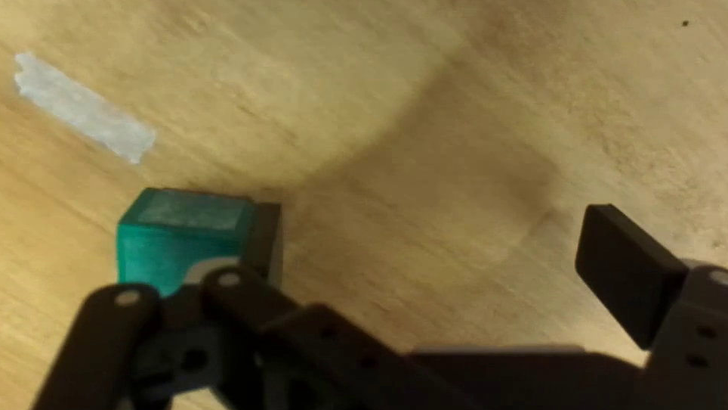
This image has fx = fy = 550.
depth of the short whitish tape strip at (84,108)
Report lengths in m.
0.151 metres
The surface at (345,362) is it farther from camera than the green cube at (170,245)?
no
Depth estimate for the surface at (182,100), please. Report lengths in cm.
15.2 centimetres
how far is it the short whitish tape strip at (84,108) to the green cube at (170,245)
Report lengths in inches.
1.9 inches
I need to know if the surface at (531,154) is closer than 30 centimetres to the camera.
yes
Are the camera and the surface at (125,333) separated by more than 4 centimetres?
yes
